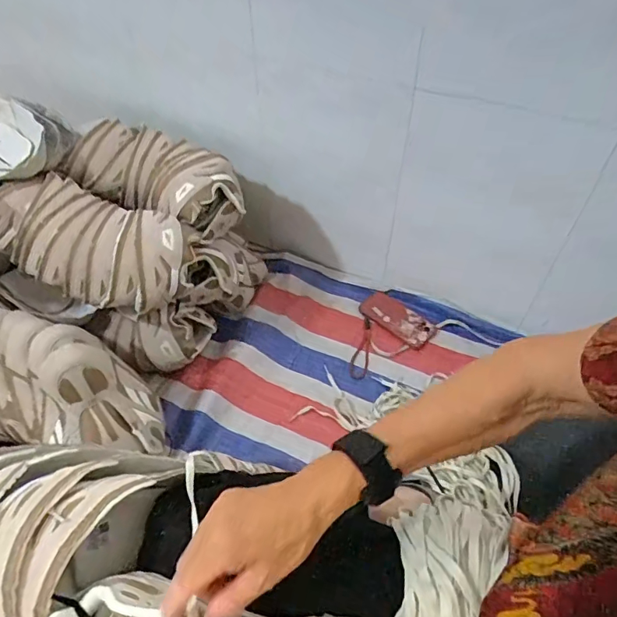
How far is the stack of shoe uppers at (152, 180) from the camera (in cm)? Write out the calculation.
Opposite edges: (74, 144), (246, 211)
Actual span across the view ≈ 33.8 cm
Span in the image = √((246 − 74)² + (211 − 144)²) = 185 px
Focal length ≈ 450 px
Distance from the camera = focal length × actual span ÷ span in the image = 450 × 33.8 ÷ 185 = 82.2 cm
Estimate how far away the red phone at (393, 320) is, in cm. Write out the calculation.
Opposite edges: (365, 298), (429, 340)
Actual span across the view ≈ 16.2 cm
Span in the image = √((429 − 365)² + (340 − 298)²) = 77 px
Distance from the camera = focal length × actual span ÷ span in the image = 450 × 16.2 ÷ 77 = 94.7 cm
